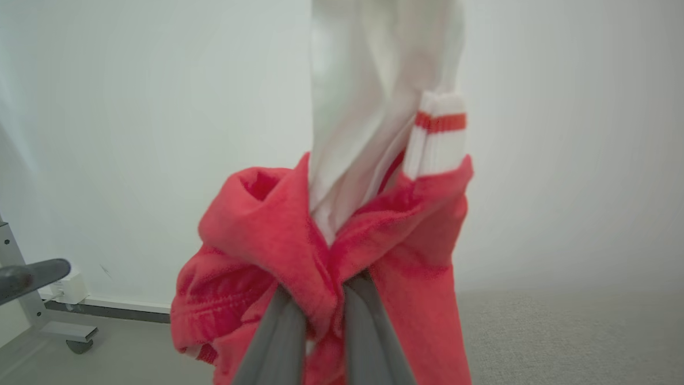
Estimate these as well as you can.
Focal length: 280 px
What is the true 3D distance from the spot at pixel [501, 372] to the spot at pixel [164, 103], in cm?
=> 76.6 cm
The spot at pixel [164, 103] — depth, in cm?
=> 62.3 cm
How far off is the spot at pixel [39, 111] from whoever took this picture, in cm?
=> 66.1 cm
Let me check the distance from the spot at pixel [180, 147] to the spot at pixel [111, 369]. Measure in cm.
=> 60.1 cm
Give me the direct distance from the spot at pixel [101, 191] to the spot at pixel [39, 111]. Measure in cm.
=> 24.3 cm
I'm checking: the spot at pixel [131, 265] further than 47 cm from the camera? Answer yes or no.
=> yes
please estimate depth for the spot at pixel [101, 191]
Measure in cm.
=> 70.6 cm
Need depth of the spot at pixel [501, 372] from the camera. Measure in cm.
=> 28.3 cm
